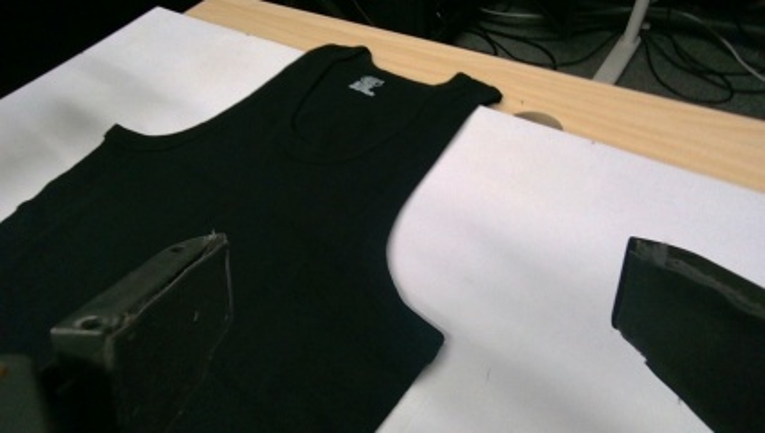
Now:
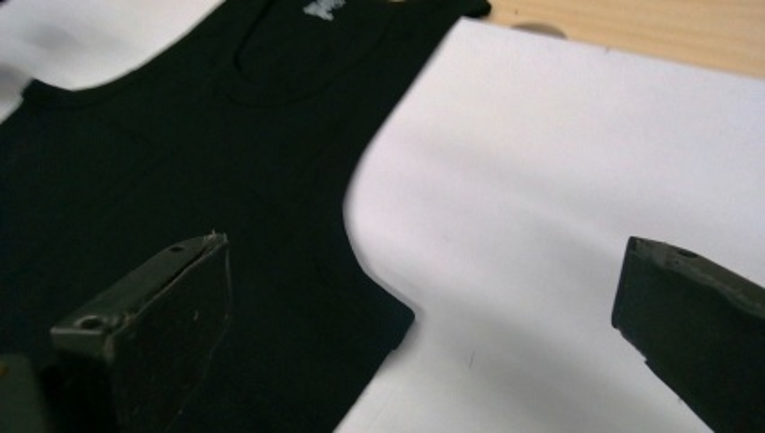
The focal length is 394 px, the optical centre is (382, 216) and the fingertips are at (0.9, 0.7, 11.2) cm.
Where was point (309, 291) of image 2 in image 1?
[360, 316]
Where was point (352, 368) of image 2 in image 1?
[396, 377]
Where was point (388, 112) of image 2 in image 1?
[422, 177]
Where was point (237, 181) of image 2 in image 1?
[297, 224]
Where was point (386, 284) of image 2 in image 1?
[422, 313]
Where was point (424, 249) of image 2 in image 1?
[453, 289]
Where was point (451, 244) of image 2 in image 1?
[474, 286]
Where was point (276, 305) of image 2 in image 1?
[332, 326]
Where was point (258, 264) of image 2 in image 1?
[317, 292]
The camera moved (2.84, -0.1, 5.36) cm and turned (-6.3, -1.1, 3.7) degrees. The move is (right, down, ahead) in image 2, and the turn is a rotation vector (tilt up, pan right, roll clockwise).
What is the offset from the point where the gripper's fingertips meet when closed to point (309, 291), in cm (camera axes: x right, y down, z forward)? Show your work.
In image 1: (360, 316)
Lens distortion: small
Without the rotation = (360, 316) rotated by (6.3, 1.1, -3.7) degrees = (373, 272)
Shift in x = 373 - 309 = 64 px
Pixels from centre = 373 - 382 = -9 px
Depth = (focal length × move right - pixels from centre × move ahead) / shift = (394 × 2.84 - (-9) × 5.36) / 64 = (1118.96 - (-48.24)) / 64 = 1167.2 / 64 = 18.2 cm
Right of the camera = (x - centre x) × depth / focal length = (309 - 382) × 18.2 / 394 = -3.4 cm
Down from the camera = (y - centre y) × depth / focal length = (291 - 216) × 18.2 / 394 = 3.5 cm
From the fingertips = (right, down, depth) - fingertips = (-3.4, 3.5, 18.2) - (0.9, 0.7, 11.2) = (-4.3, 2.8, 7.0) cm
Between the fingers? no
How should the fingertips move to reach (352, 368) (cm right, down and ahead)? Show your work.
In image 1: (396, 377)
Lens distortion: small
Without the rotation = (396, 377) rotated by (6.3, 1.1, -3.7) degrees = (412, 327)
Shift in x = 412 - 352 = 60 px
Pixels from centre = 412 - 382 = 30 px
Depth = (focal length × move right - pixels from centre × move ahead) / shift = (394 × 2.84 - 30 × 5.36) / 60 = (1118.96 - 160.8) / 60 = 958.16 / 60 = 16.0 cm
Right of the camera = (x - centre x) × depth / focal length = (352 - 382) × 16.0 / 394 = -1.2 cm
Down from the camera = (y - centre y) × depth / focal length = (368 - 216) × 16.0 / 394 = 6.2 cm
From the fingertips = (right, down, depth) - fingertips = (-1.2, 6.2, 16.0) - (0.9, 0.7, 11.2) = (-2.1, 5.5, 4.8) cm
Between the fingers? no
